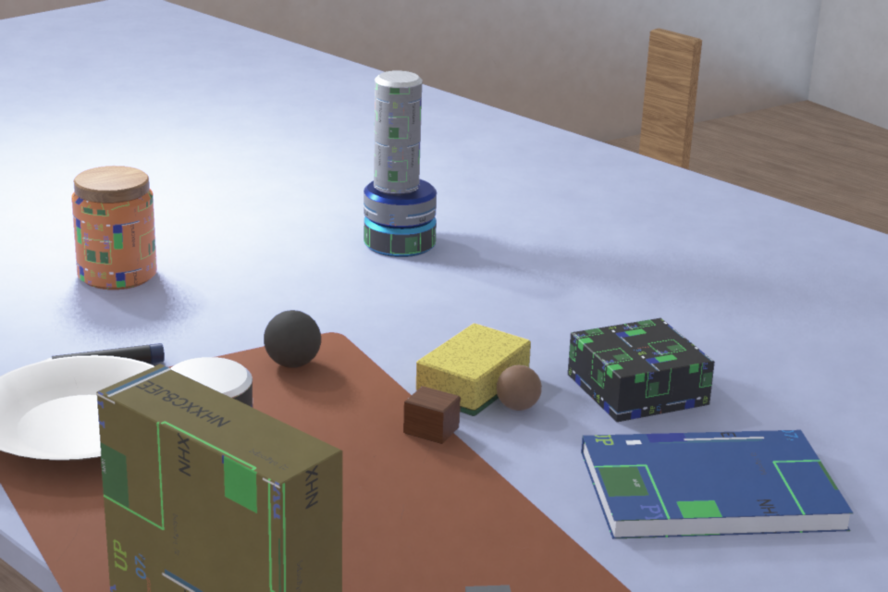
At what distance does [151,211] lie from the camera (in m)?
1.66

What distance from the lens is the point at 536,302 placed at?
66.01 inches

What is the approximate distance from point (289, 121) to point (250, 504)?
50.75 inches

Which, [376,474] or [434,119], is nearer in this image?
[376,474]

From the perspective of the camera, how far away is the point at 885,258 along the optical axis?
71.63 inches

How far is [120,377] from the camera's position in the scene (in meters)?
1.46

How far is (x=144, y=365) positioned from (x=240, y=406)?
446mm

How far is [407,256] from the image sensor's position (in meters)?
1.77

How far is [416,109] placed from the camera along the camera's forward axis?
5.654 feet

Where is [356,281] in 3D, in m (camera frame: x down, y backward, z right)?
(-0.016, -1.710, -0.097)

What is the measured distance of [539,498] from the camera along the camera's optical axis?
131.7 centimetres

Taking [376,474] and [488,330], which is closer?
[376,474]

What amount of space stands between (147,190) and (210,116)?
0.58m

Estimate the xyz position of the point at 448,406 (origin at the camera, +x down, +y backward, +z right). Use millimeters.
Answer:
(100, -1386, 4)

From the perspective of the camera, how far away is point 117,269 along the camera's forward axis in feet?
5.42

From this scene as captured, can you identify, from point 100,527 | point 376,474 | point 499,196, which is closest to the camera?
point 100,527

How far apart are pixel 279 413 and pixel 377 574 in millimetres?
271
